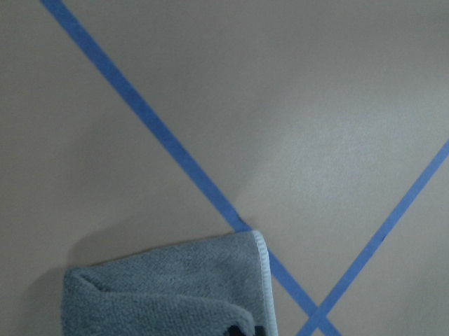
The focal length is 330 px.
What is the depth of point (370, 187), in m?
0.264
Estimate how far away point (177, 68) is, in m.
0.218
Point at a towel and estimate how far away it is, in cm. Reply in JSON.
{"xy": [205, 287], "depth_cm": 20.6}
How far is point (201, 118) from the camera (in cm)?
22.2
